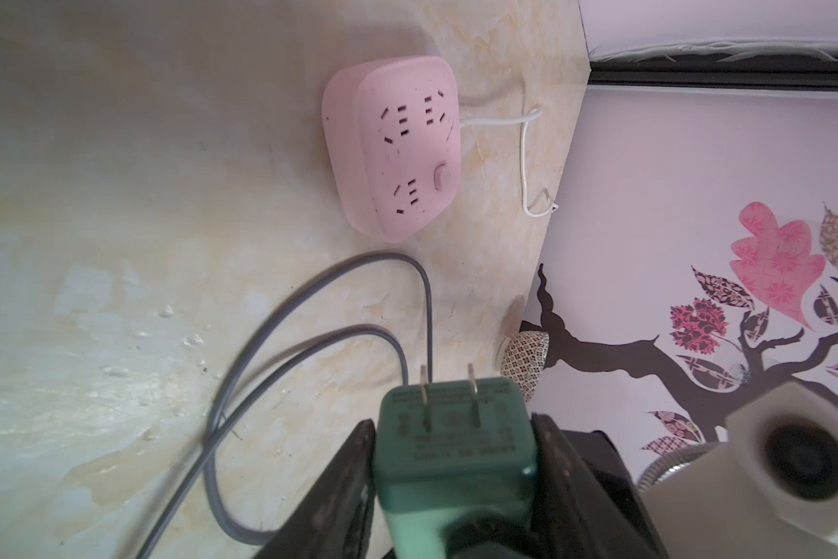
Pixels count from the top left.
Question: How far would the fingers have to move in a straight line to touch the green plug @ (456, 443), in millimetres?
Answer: 18

